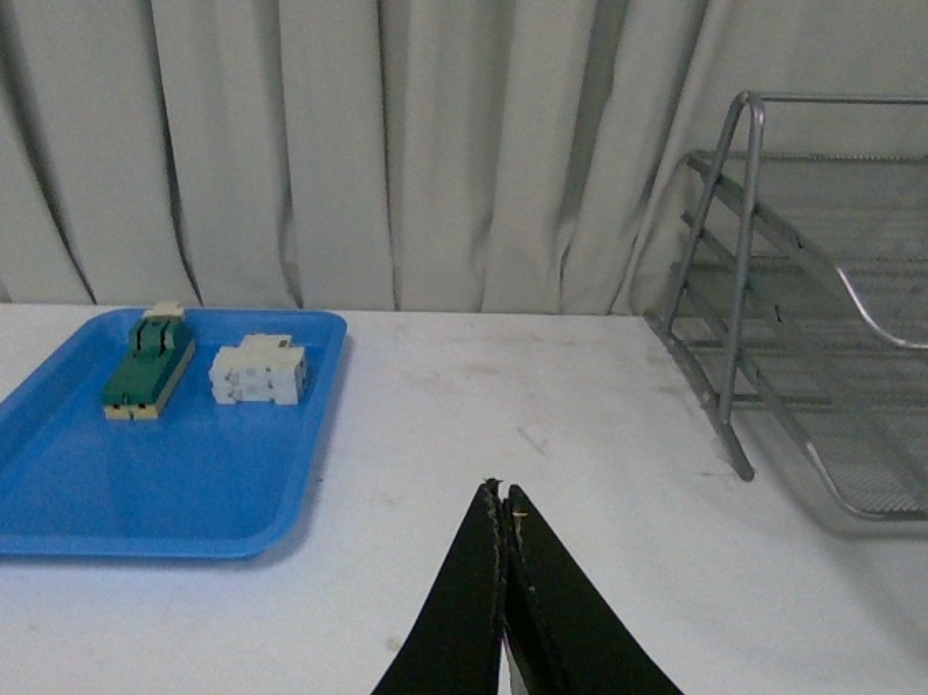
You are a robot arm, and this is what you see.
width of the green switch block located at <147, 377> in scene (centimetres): 5.5
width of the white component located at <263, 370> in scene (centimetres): 8.0
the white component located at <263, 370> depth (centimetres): 57.7
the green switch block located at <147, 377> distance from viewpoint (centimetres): 58.0
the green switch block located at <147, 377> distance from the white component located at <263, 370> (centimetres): 10.4
